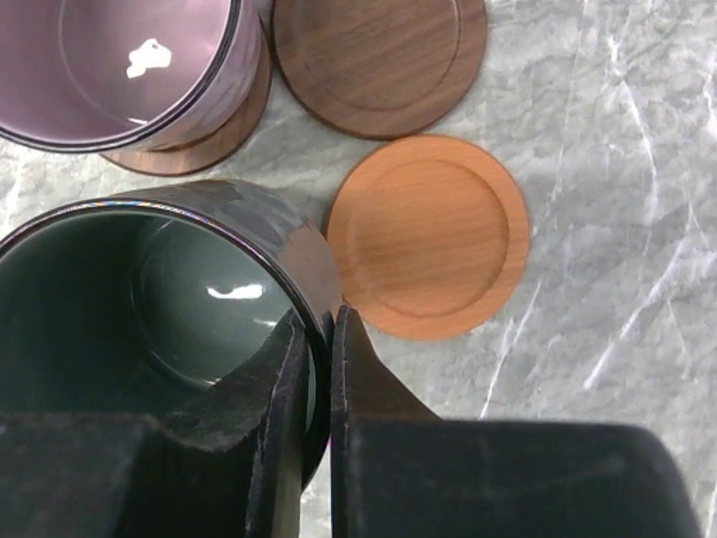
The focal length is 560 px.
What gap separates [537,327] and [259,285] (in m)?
0.138

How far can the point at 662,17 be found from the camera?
9.43 inches

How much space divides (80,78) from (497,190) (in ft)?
0.575

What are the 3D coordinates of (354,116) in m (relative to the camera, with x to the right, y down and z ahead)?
(-0.002, -0.064, 0.229)

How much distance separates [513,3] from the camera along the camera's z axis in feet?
0.768

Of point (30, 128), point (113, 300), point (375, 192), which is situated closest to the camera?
point (30, 128)

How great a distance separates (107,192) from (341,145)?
0.338 ft

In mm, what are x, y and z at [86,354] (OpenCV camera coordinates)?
(-82, 26, 165)

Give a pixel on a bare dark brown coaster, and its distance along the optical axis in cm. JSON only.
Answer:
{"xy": [378, 23], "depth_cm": 22.6}

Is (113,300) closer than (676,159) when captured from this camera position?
Yes

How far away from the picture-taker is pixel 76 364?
0.161 meters

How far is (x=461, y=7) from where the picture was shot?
8.91 inches

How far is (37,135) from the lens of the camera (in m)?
0.143

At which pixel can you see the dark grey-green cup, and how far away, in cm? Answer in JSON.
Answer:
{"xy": [121, 304], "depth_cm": 18.2}

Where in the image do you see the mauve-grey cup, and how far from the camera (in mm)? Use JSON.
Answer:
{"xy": [65, 23], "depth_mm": 204}

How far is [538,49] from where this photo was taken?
238 mm

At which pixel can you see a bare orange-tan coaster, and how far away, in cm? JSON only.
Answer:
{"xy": [428, 234], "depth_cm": 24.2}

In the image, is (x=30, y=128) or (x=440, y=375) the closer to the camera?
(x=30, y=128)

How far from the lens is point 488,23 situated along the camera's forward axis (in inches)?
9.23

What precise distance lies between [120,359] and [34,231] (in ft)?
0.231

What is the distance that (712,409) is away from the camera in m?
0.273
